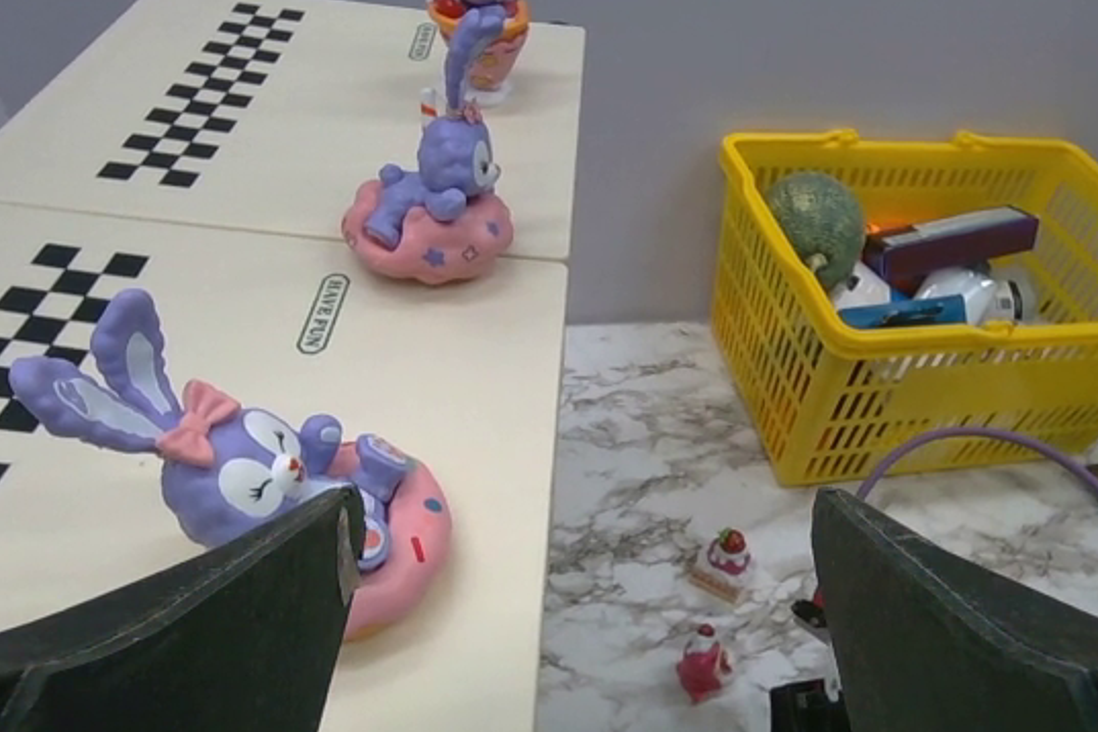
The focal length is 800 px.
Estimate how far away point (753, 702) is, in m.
0.66
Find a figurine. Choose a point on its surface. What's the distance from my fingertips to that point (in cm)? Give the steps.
Where the fingertips would meet: pixel (584, 509), depth ≈ 14.9 cm
Figurine: pixel (706, 663), depth ≈ 62.7 cm
Ahead = object depth − fingertip depth = 62.7 − 14.9 = 47.8 cm
Right of the fingertips ≈ 7.5 cm
Down from the fingertips ≈ 18.1 cm
Distance = √(ahead² + right² + down²) = √(47.8² + 7.5² + 18.1²) = 51.7 cm
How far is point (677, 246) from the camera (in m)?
0.92
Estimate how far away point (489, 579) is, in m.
0.23
